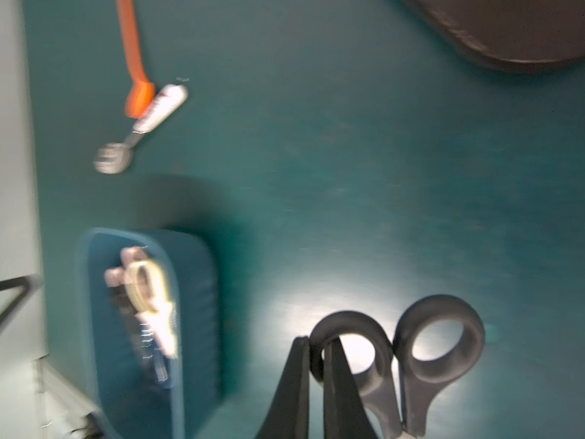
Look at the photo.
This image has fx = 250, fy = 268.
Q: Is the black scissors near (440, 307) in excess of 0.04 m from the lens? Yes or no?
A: Yes
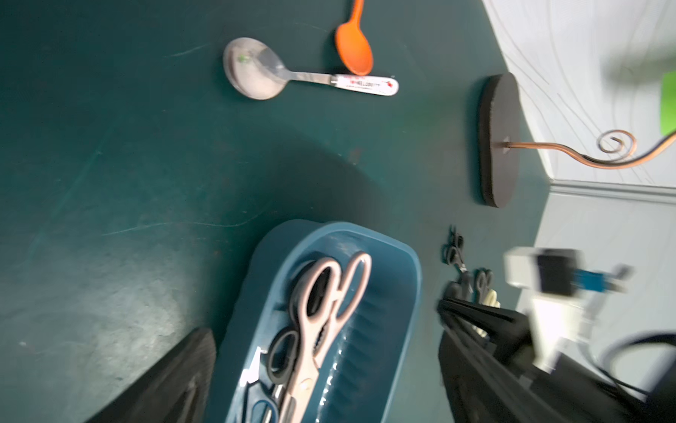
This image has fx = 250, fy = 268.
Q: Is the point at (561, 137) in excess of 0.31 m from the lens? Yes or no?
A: Yes
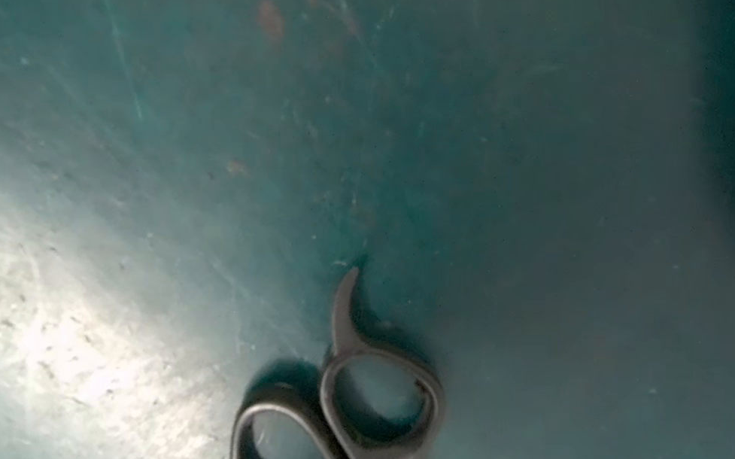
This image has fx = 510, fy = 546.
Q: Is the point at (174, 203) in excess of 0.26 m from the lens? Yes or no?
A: No
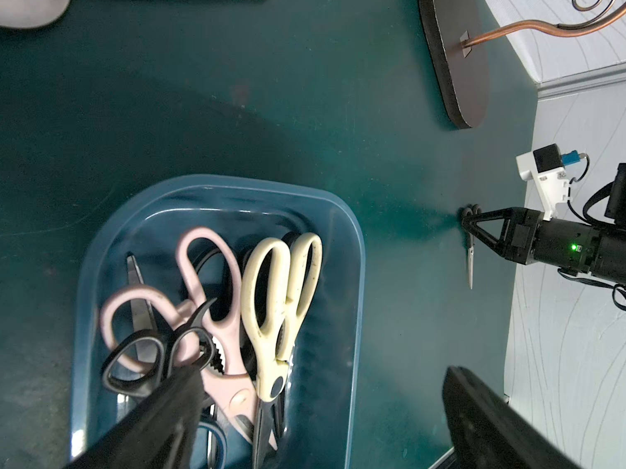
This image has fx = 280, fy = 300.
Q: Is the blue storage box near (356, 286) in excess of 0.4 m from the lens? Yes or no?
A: No
